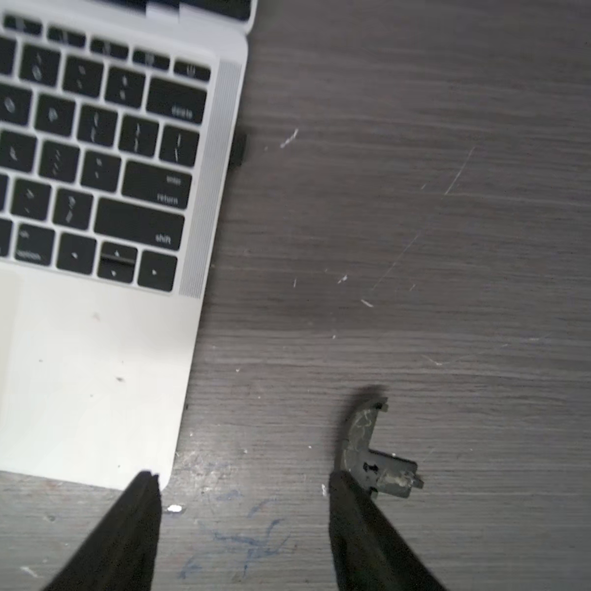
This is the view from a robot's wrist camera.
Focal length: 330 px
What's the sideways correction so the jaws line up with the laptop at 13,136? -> Left: 10.5 centimeters
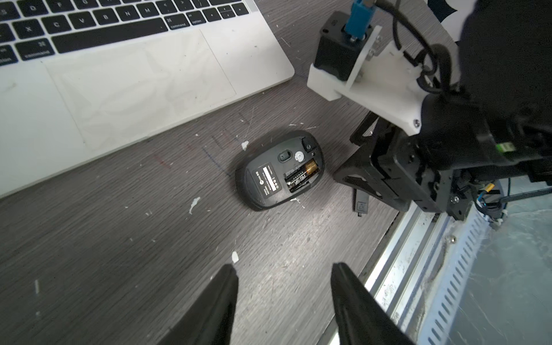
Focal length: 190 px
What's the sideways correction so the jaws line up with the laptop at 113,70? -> Left: 15.6 centimeters
